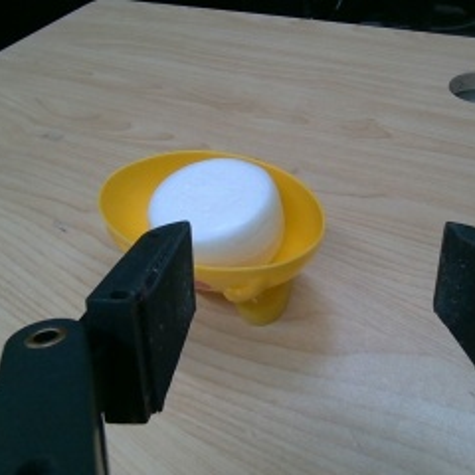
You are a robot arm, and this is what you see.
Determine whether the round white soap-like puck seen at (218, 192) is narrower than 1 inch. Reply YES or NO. NO
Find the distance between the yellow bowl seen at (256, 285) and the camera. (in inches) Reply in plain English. Estimated at 7.6 inches.
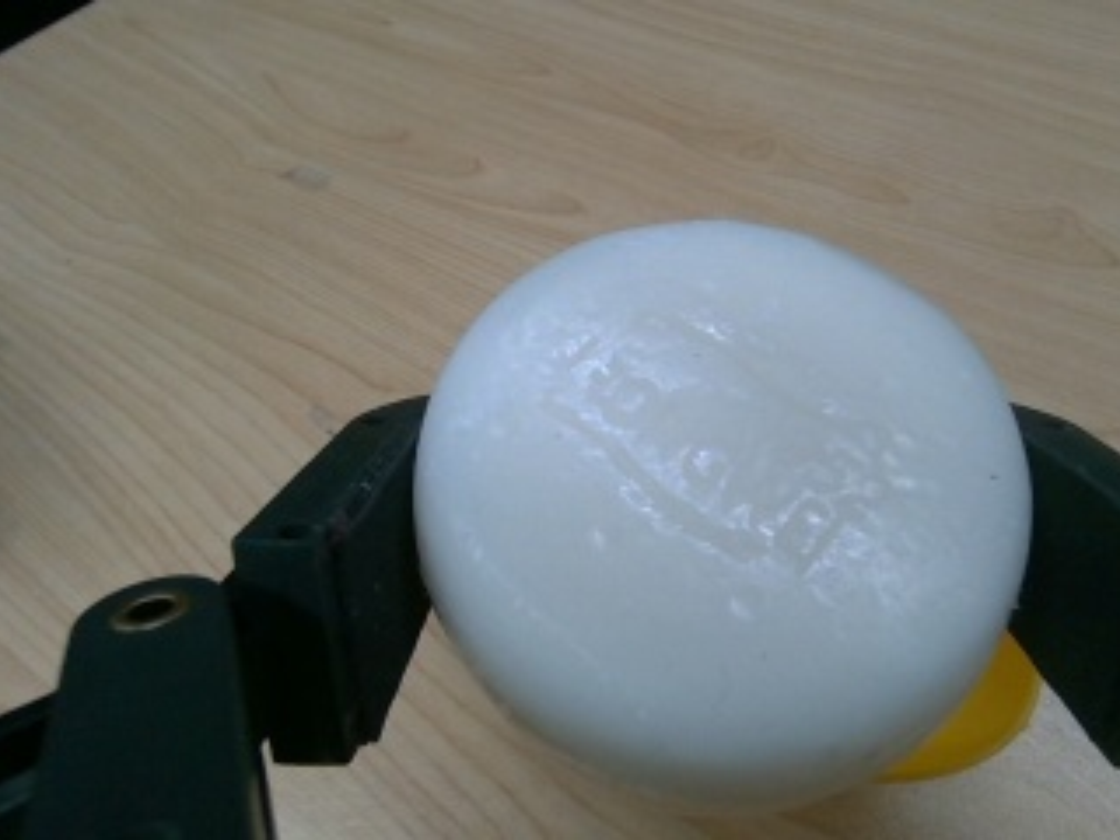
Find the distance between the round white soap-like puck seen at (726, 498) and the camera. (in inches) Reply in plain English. Estimated at 2.9 inches.
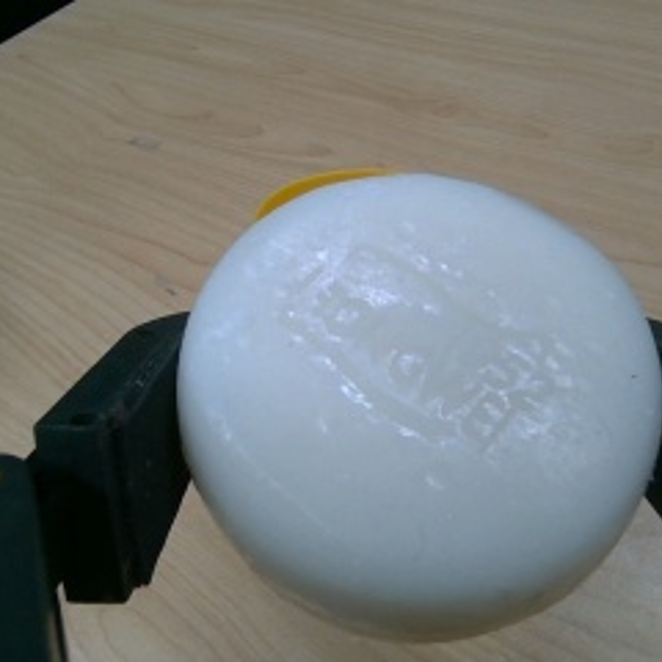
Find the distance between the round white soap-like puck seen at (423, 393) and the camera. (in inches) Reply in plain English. Estimated at 2.8 inches.
